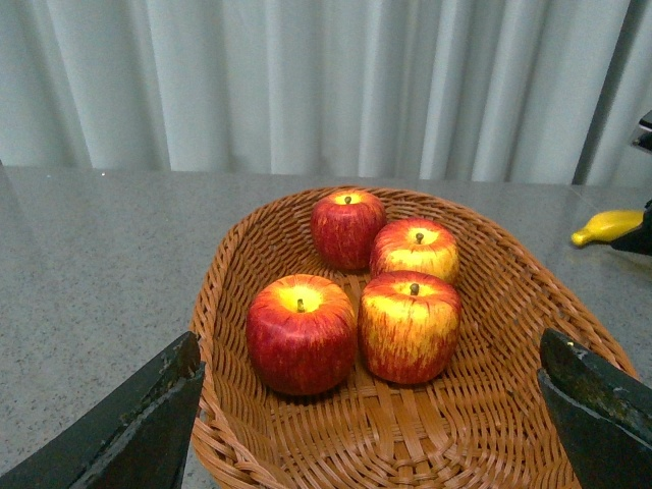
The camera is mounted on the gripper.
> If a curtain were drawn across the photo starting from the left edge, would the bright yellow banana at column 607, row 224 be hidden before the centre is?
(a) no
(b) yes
a
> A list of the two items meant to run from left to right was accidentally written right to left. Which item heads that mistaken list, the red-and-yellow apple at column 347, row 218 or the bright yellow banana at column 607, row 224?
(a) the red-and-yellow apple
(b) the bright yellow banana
b
